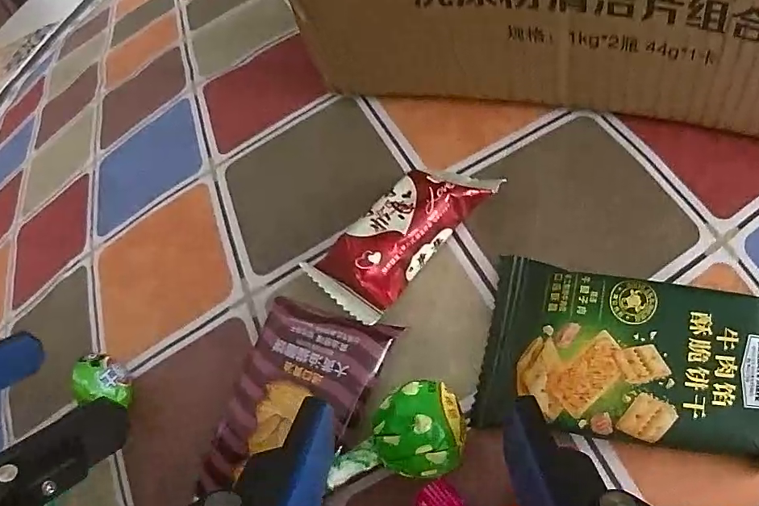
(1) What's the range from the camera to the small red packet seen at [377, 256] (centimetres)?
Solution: approx. 14.4 centimetres
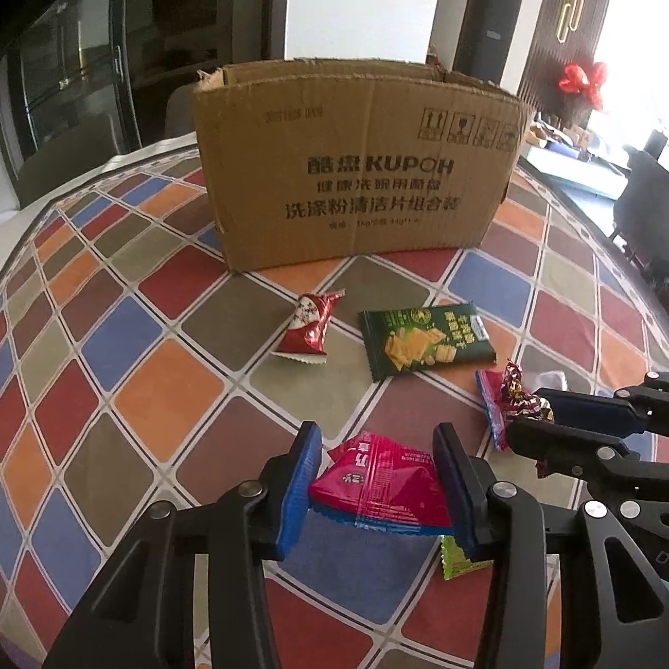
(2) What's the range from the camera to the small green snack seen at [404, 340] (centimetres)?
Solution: approx. 20.2 centimetres
